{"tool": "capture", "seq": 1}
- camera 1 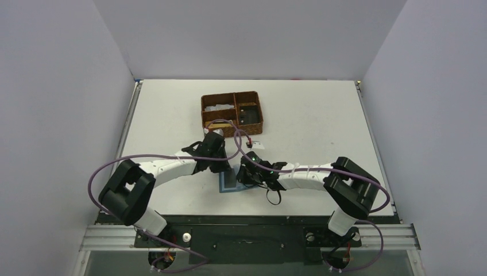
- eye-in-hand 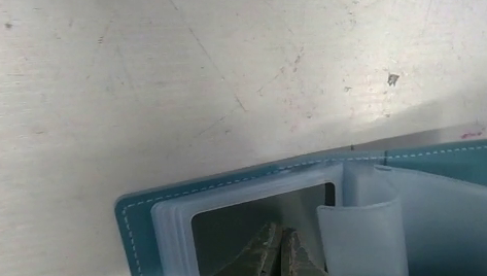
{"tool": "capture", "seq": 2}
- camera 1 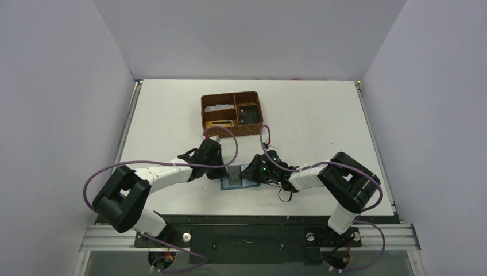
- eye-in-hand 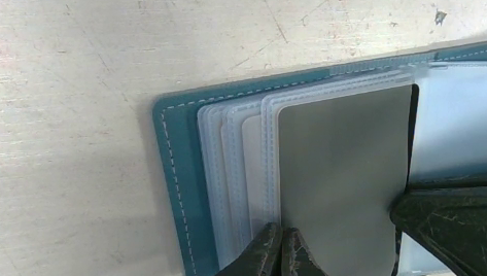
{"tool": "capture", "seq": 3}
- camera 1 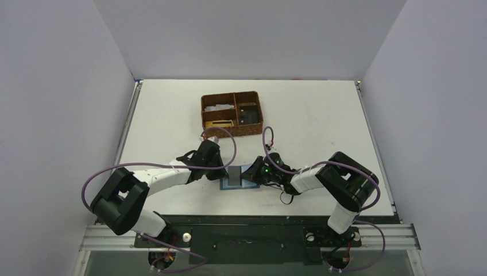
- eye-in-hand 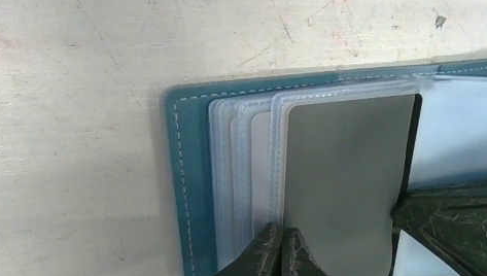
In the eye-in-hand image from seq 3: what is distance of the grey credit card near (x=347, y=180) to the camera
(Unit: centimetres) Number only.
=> 15.3
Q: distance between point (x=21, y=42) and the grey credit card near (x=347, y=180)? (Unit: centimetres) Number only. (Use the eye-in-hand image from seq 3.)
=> 10.4
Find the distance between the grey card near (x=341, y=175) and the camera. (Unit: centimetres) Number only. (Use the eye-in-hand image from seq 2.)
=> 15.0
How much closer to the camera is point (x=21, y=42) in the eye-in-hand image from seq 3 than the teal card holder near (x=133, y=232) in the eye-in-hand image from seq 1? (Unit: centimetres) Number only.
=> 3.3
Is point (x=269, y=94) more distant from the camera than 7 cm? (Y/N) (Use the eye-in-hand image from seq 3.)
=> Y
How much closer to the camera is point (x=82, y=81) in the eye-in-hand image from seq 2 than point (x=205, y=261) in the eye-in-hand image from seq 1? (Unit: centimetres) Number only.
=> 3.4
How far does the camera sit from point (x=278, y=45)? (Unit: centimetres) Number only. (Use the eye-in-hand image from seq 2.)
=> 14.1
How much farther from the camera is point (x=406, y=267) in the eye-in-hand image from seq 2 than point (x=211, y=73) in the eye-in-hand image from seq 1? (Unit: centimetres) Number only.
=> 3.1
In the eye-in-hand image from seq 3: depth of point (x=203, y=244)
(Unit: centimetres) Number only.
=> 15.3
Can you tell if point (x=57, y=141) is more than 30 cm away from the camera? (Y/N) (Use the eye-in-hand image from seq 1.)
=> N
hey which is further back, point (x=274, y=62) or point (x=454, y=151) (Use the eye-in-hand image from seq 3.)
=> point (x=454, y=151)
